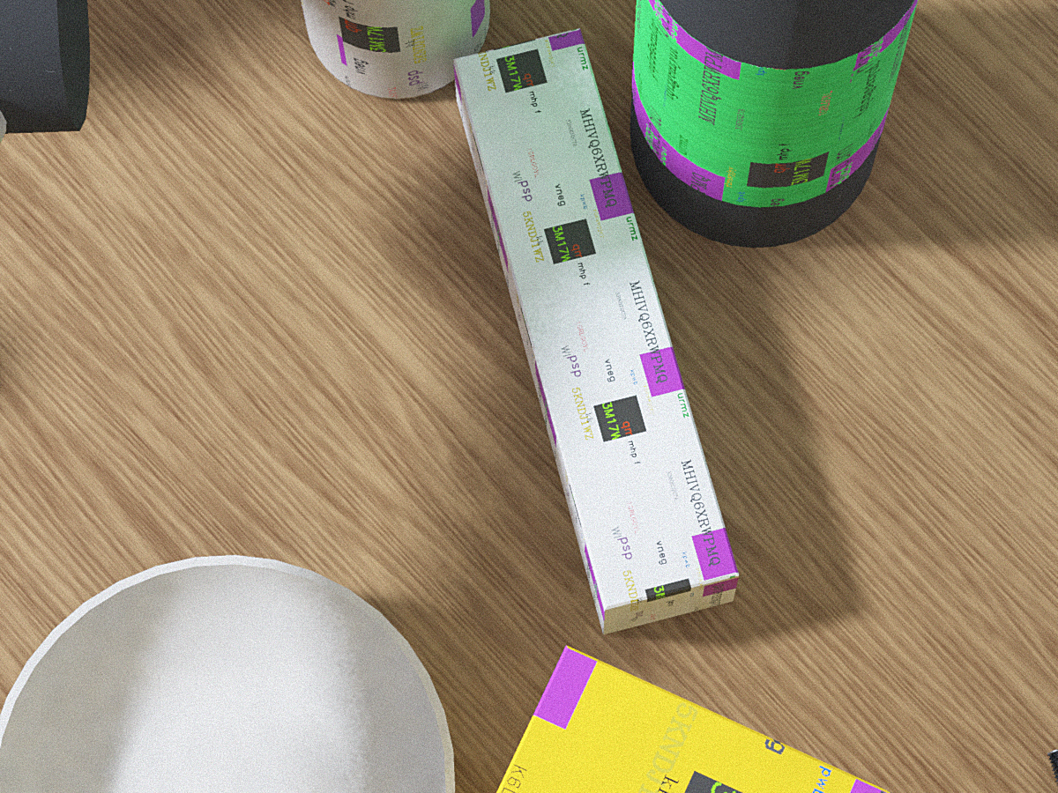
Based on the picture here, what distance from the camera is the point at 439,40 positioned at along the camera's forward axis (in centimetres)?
100.2

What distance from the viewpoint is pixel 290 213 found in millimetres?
1031

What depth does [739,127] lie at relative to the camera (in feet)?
3.034

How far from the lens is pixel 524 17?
1053 mm

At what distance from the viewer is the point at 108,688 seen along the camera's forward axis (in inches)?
38.14

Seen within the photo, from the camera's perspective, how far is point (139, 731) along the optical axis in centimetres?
97.3

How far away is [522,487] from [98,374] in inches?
6.02

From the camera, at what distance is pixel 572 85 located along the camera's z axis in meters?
1.003

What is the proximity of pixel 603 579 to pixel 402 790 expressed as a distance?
9.6cm

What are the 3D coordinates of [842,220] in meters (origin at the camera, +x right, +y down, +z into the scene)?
(0.110, -0.062, 1.028)

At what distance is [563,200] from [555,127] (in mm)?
27

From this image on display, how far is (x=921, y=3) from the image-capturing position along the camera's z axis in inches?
41.43

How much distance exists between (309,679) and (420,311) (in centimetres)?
13.7

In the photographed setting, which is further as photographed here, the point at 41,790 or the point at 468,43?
the point at 468,43

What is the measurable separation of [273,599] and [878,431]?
0.215 m

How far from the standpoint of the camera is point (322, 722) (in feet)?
3.192

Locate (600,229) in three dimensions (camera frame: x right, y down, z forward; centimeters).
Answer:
(2.4, -5.6, 98.7)

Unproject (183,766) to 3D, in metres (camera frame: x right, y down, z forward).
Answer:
(-0.114, 0.123, 0.969)

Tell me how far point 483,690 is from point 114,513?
0.462 feet
